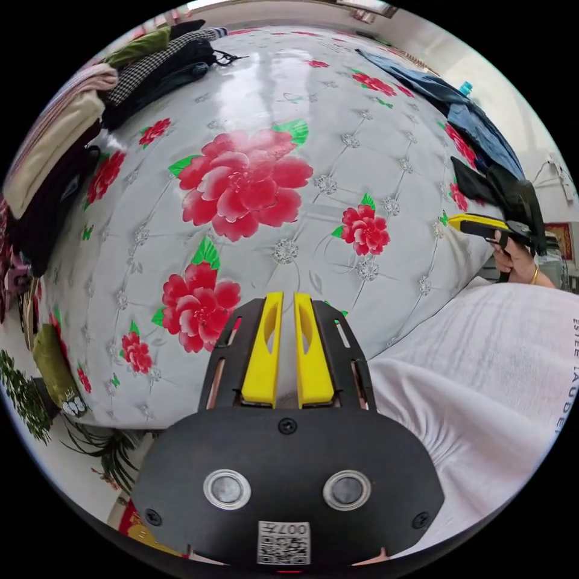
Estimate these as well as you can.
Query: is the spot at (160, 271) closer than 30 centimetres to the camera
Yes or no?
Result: yes
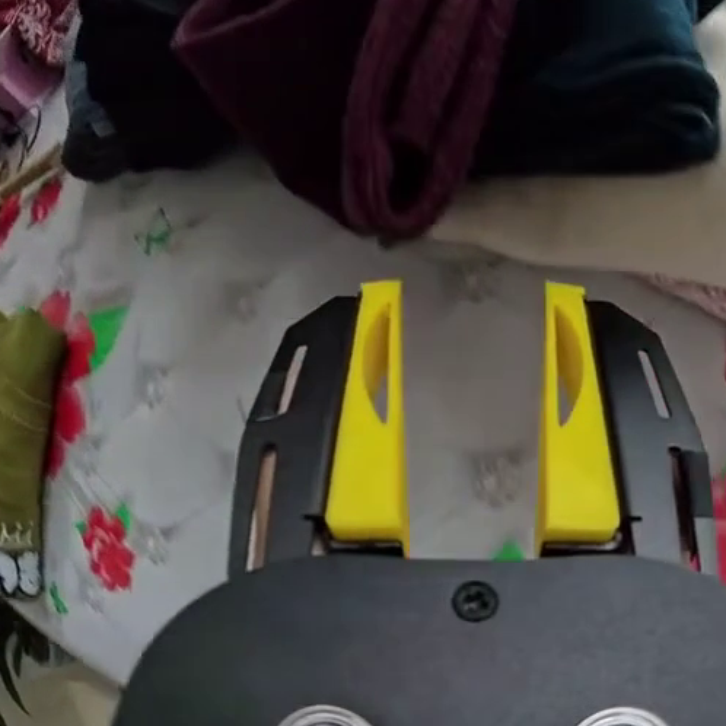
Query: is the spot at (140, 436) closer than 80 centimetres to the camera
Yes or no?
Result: yes
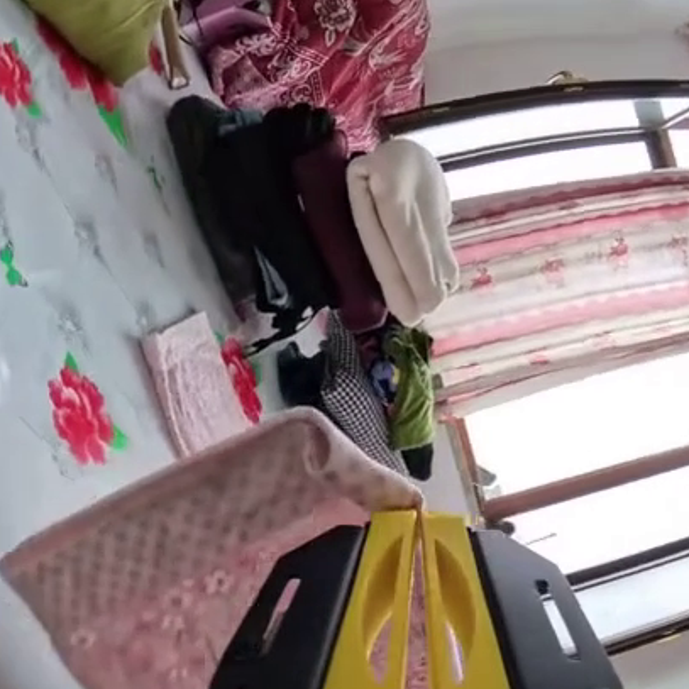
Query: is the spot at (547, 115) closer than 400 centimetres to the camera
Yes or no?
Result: yes
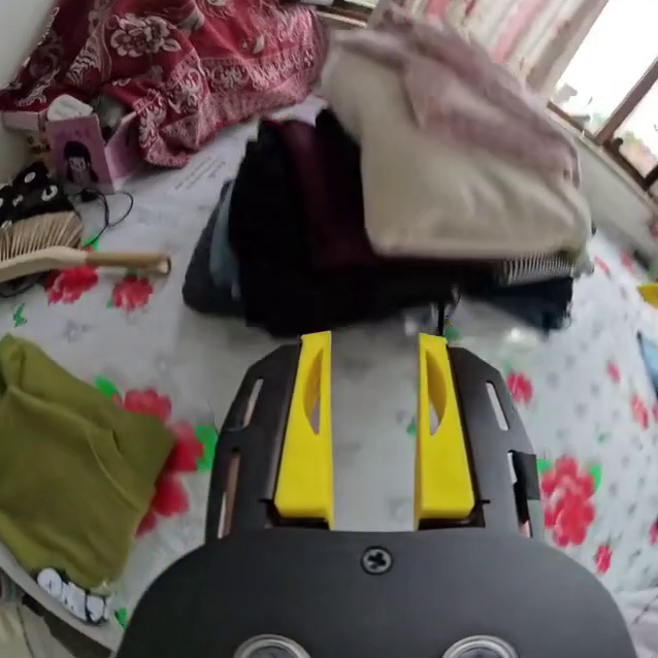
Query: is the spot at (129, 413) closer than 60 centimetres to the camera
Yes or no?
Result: yes
